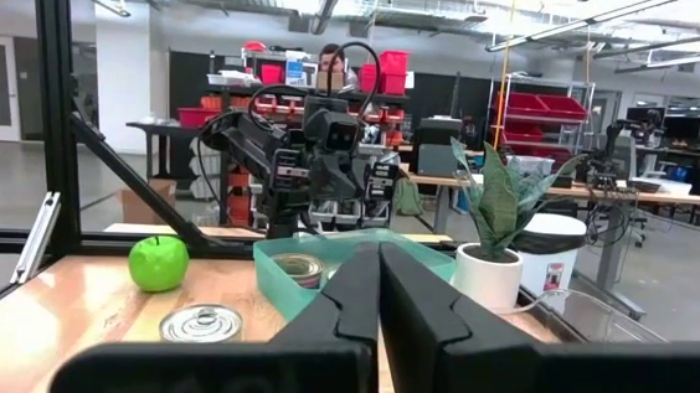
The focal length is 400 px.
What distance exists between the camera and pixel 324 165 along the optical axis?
53.3 centimetres

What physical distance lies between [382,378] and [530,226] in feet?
6.416

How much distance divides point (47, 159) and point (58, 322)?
0.956ft

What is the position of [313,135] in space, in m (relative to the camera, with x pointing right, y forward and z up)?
(-0.055, 0.594, 0.090)

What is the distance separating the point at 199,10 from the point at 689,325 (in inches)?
216.40

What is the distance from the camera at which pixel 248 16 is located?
4.949 meters

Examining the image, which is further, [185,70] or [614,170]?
[185,70]

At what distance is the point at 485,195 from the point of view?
22.20 inches

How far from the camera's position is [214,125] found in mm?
798

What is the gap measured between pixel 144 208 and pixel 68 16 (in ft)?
9.337

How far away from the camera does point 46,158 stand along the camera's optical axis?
2.019 feet

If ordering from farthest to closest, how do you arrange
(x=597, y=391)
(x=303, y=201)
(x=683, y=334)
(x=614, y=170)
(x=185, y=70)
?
1. (x=185, y=70)
2. (x=614, y=170)
3. (x=683, y=334)
4. (x=303, y=201)
5. (x=597, y=391)

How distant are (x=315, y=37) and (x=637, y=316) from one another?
4342mm

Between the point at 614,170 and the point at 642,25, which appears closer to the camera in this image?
the point at 614,170

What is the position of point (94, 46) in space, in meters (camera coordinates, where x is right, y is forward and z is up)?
(-3.122, 4.744, 1.837)

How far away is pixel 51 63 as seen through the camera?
58.6 cm

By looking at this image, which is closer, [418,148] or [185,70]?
[418,148]

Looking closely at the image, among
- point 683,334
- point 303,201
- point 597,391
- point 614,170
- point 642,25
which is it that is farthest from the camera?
point 642,25

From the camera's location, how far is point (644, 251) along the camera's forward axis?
3717mm

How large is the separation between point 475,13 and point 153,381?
17.525 ft

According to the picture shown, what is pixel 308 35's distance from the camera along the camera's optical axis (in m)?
5.032

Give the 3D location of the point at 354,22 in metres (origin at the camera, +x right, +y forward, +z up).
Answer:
(0.048, 4.908, 2.135)

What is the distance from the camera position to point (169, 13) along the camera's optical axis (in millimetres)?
4833
